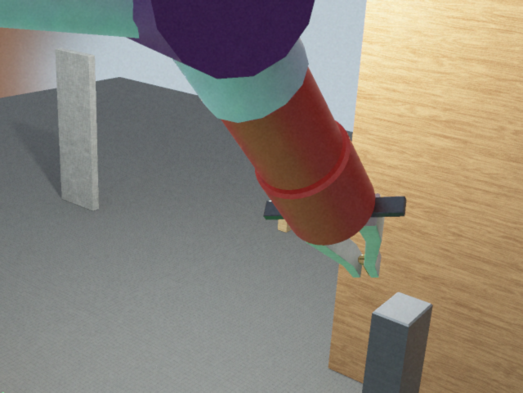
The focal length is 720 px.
**What's the distance from my viewpoint to pixel column 404, row 92? Report lengths in metres.**
2.01

**Report the depth difference of pixel column 136, row 345 with respect to pixel column 242, row 137. Report lengths in metres.**
2.13

**Has pixel column 241, row 263 got more than 1.9 metres of space between it and the camera? Return a boolean.**
true

**How far into the scene is pixel column 463, row 50, counting from the camera? Report lengths in metres.**
1.88

**what is distance of pixel column 170, row 355 to the camera
Report lengths in metres.**
2.46

